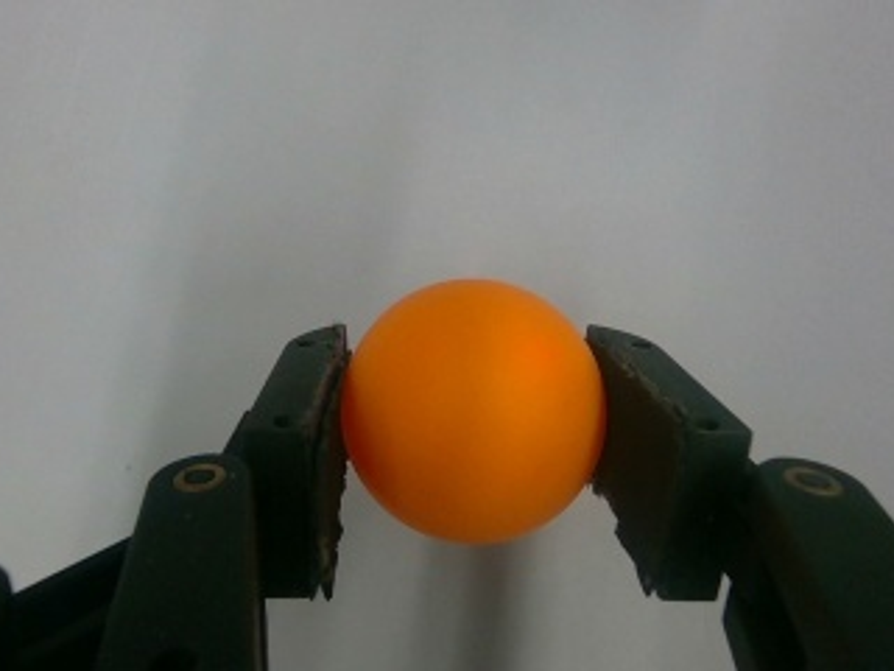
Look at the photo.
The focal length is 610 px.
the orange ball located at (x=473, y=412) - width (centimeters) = 3
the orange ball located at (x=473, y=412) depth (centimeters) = 7
